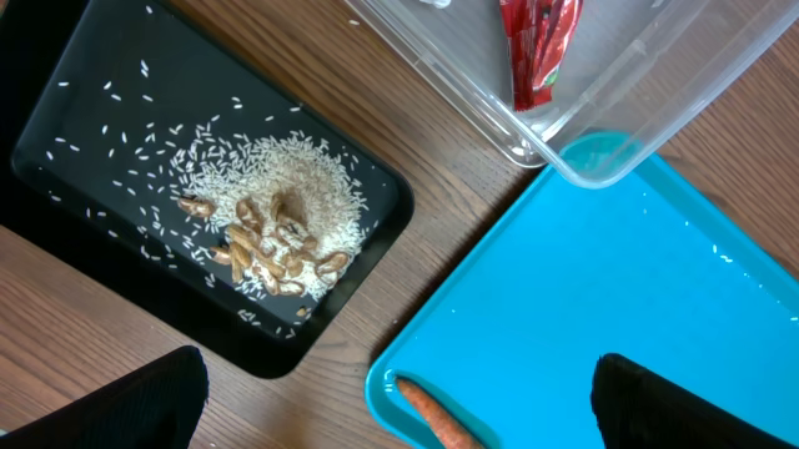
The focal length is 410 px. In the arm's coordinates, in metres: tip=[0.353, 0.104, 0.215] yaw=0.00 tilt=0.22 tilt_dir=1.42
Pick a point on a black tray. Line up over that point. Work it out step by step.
Black tray: pixel (79, 43)
Where the gripper would land: (389, 202)
Offset right in the image ~ -0.213 m
Offset up in the image ~ 0.111 m
Image right, in the arm's axes = (cos(yaw), sin(yaw)) = (cos(0.00), sin(0.00)) = (1.000, 0.000)
Image up, in the arm's axes = (-sin(yaw), cos(yaw)) = (0.000, 1.000)
Move = offset right * image right + offset up * image up = -0.213 * (1.000, 0.000) + 0.111 * (0.000, 1.000) = (-0.213, 0.111) m
Goal = tip + move = (0.353, 0.104) + (-0.213, 0.111) = (0.140, 0.215) m
Distance to move = sqrt((-0.213)**2 + 0.111**2) = 0.240 m
Already lined up (within 0.02 m)? 0.240 >= 0.02, so no
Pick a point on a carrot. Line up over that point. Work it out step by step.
Carrot: pixel (447, 430)
Where the gripper would land: (389, 202)
Offset right in the image ~ 0.048 m
Offset up in the image ~ -0.192 m
Image right, in the arm's axes = (cos(yaw), sin(yaw)) = (cos(0.00), sin(0.00)) = (1.000, 0.000)
Image up, in the arm's axes = (-sin(yaw), cos(yaw)) = (0.000, 1.000)
Move = offset right * image right + offset up * image up = 0.048 * (1.000, 0.000) + (-0.192) * (0.000, 1.000) = (0.048, -0.192) m
Goal = tip + move = (0.353, 0.104) + (0.048, -0.192) = (0.401, -0.088) m
Distance to move = sqrt(0.048**2 + (-0.192)**2) = 0.198 m
Already lined up (within 0.02 m)? 0.198 >= 0.02, so no
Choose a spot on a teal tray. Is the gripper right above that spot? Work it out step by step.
Teal tray: pixel (617, 268)
Where the gripper would land: (389, 202)
Offset right in the image ~ 0.182 m
Offset up in the image ~ -0.053 m
Image right, in the arm's axes = (cos(yaw), sin(yaw)) = (cos(0.00), sin(0.00)) = (1.000, 0.000)
Image up, in the arm's axes = (-sin(yaw), cos(yaw)) = (0.000, 1.000)
Move = offset right * image right + offset up * image up = 0.182 * (1.000, 0.000) + (-0.053) * (0.000, 1.000) = (0.182, -0.053) m
Goal = tip + move = (0.353, 0.104) + (0.182, -0.053) = (0.535, 0.051) m
Distance to move = sqrt(0.182**2 + (-0.053)**2) = 0.190 m
Lined up (within 0.02 m)? 0.190 >= 0.02, so no
